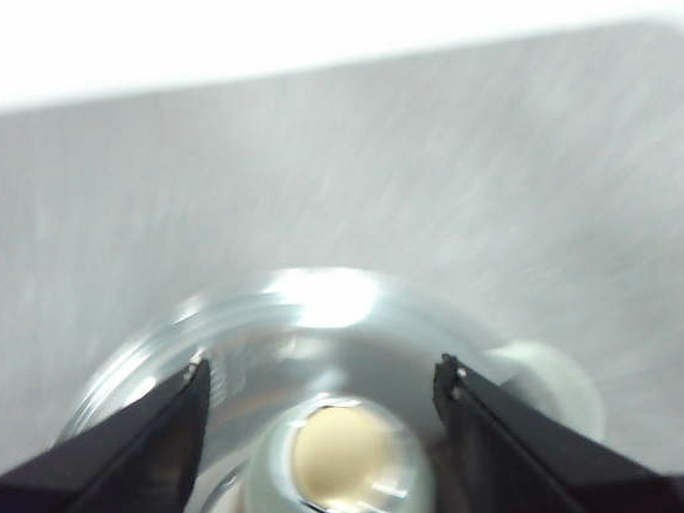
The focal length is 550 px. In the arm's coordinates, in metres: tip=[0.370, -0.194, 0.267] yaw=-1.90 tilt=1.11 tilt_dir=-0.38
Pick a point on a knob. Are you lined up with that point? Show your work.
Knob: pixel (339, 458)
Spot straight below the gripper: (308, 479)
Offset right in the picture: about 0.009 m
Offset up in the picture: about 0.006 m
Picture right, in the arm's axes = (cos(yaw), sin(yaw)) = (cos(-1.90), sin(-1.90)) = (-0.323, -0.946)
Picture up, in the arm's axes = (-sin(yaw), cos(yaw)) = (0.946, -0.323)
Move = offset right * picture right + offset up * picture up = 0.009 * (-0.323, -0.946) + 0.006 * (0.946, -0.323) = (0.003, -0.010) m
Target = tip + move = (0.370, -0.194) + (0.003, -0.010) = (0.373, -0.204) m
Distance to move = sqrt(0.003^2 + (-0.010)^2) = 0.010 m
Lined up (within 0.02 m)? 0.010 < 0.02, so yes
